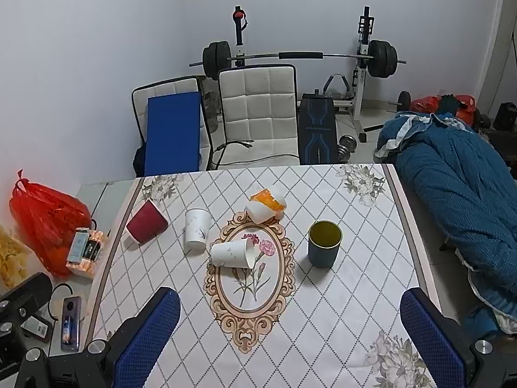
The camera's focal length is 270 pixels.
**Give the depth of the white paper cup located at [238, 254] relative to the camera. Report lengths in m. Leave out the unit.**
0.585

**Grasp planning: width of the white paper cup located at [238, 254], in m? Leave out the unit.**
0.061

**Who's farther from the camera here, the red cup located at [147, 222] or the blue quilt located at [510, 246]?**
blue quilt

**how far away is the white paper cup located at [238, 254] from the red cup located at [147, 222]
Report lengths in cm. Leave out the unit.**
29.1

